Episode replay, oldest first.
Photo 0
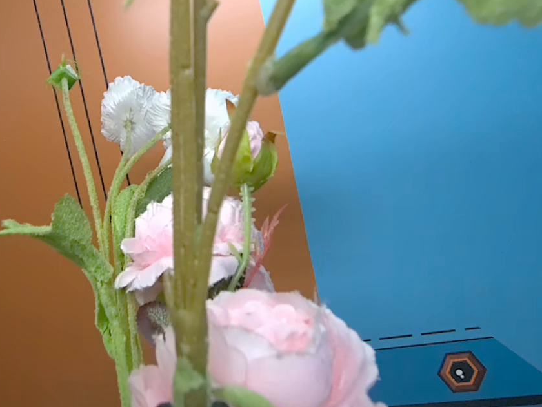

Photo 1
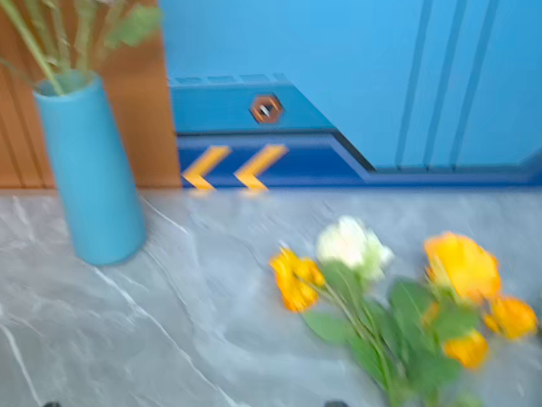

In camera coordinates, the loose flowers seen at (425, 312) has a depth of 482 mm.
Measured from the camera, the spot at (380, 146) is 656 mm away.
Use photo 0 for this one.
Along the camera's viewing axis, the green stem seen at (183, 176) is 82 mm out.
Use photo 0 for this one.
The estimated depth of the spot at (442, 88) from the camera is 494 mm.
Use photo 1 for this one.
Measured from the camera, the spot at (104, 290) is 490 mm away.
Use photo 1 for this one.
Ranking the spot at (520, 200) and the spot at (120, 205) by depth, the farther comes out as the spot at (520, 200).
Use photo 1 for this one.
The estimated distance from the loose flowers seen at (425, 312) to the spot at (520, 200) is 260 mm.
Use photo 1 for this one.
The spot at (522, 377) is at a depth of 449 mm.
